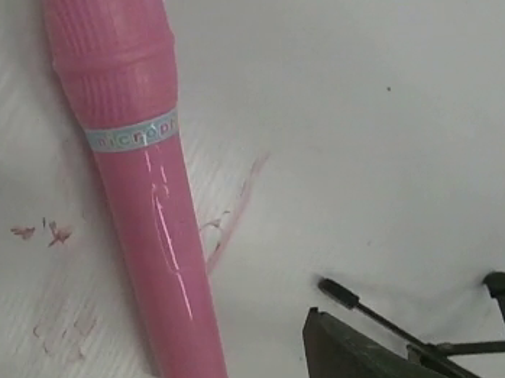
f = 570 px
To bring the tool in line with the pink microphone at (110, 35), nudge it left.
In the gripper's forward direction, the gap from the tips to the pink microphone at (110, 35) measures 9.3 centimetres.
